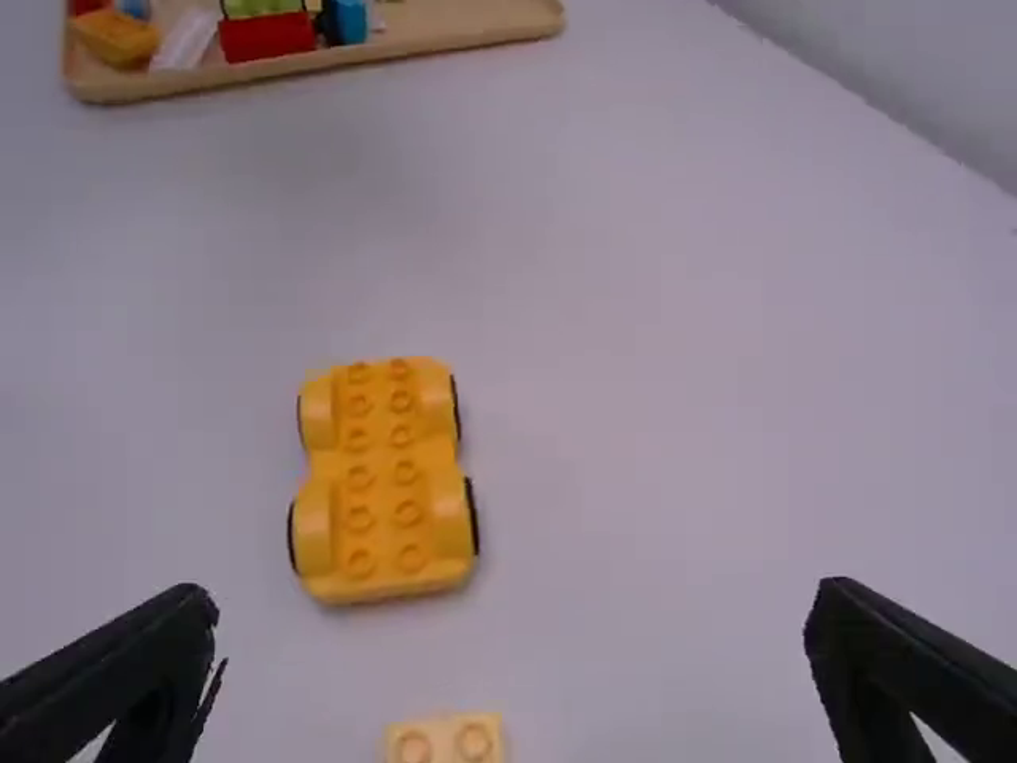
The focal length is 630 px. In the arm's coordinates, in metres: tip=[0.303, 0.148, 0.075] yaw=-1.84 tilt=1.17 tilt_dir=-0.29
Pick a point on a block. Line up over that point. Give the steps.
Block: at (447, 739)
Where the gripper would land: (502, 754)
Gap right in the image ≈ -0.014 m
Gap up in the image ≈ 0.003 m
Image right, in the arm's axes = (cos(yaw), sin(yaw)) = (cos(-1.84), sin(-1.84)) = (-0.266, -0.964)
Image up, in the arm's axes = (-sin(yaw), cos(yaw)) = (0.964, -0.266)
Move = gap right × image right + gap up × image up = -0.014 × (-0.266, -0.964) + 0.003 × (0.964, -0.266) = (0.007, 0.013) m
Target = tip + move = (0.303, 0.148) + (0.007, 0.013) = (0.310, 0.161) m
Distance to move = √(0.007² + 0.013²) = 0.015 m
Lined up to begin with (within 0.02 m)? 0.015 < 0.02, so yes
